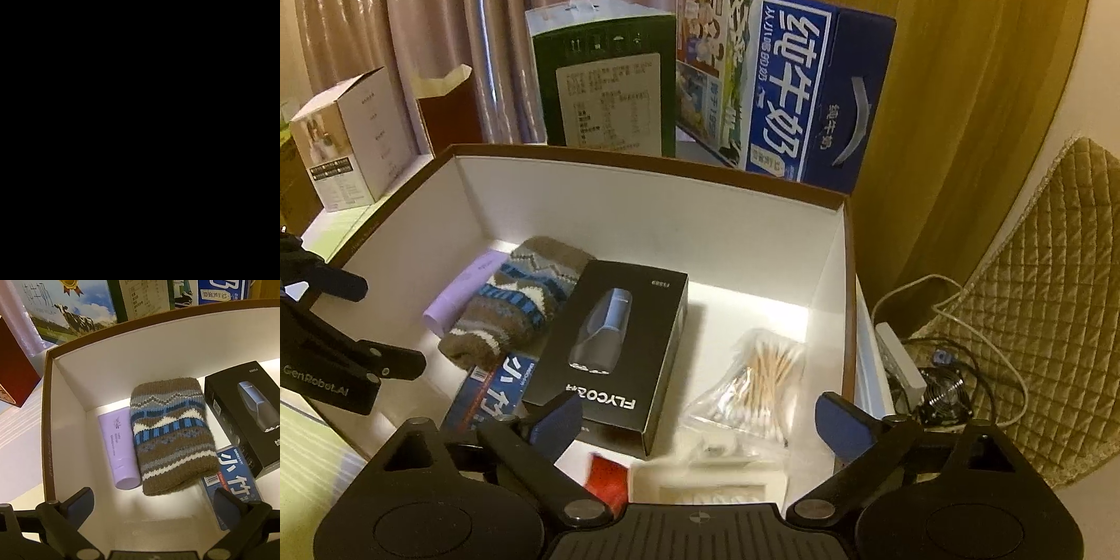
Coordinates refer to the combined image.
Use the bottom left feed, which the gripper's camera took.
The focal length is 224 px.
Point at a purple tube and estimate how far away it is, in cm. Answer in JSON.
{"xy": [118, 447], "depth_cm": 24.6}
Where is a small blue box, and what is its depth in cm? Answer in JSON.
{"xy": [238, 480], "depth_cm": 20.2}
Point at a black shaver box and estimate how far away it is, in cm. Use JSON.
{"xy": [255, 414], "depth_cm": 21.8}
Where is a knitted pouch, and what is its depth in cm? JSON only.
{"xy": [171, 438], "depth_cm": 22.8}
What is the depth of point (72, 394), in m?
0.26
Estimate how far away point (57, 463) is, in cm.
15.9
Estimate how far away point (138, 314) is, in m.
0.26
